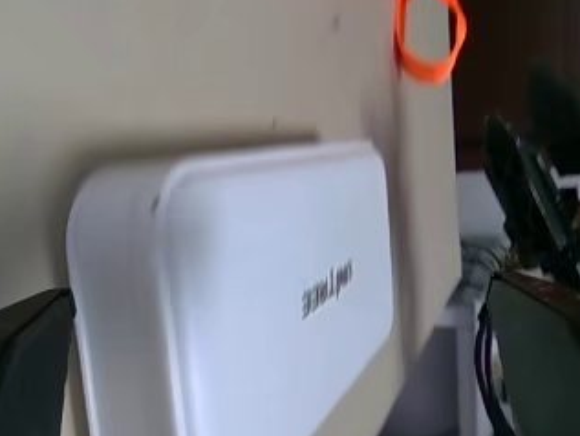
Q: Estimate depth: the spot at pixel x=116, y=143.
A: Approximately 16.8 centimeters.
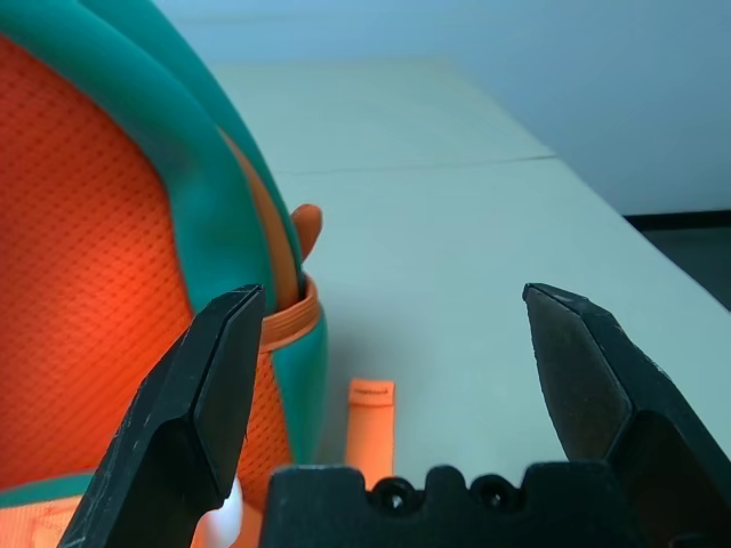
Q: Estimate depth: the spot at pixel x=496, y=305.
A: Approximately 33.0 centimeters.
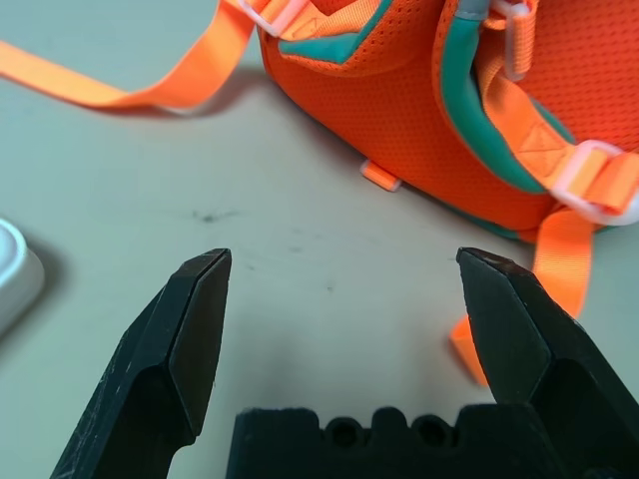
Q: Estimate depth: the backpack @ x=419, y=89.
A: Approximately 18.9 centimeters.
